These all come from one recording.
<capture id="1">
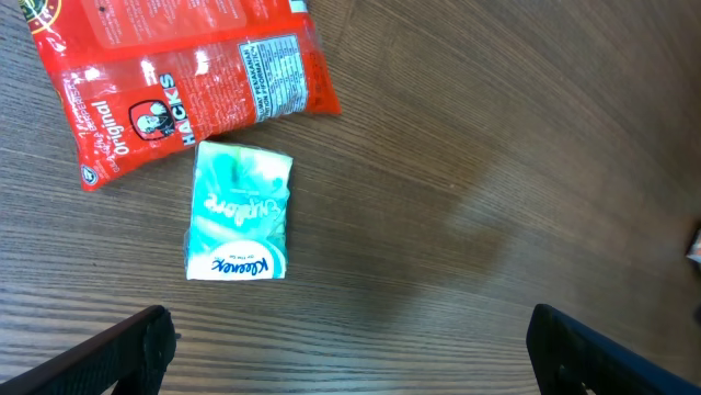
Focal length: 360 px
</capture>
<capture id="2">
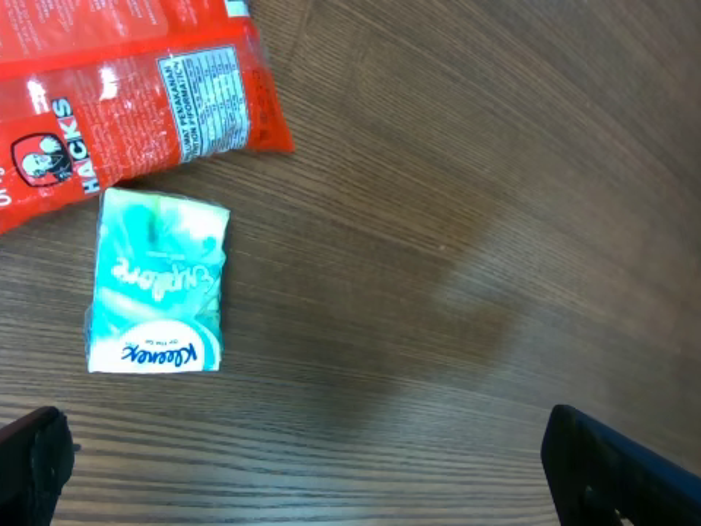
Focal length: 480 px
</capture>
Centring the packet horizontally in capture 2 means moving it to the right.
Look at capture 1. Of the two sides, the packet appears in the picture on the left.
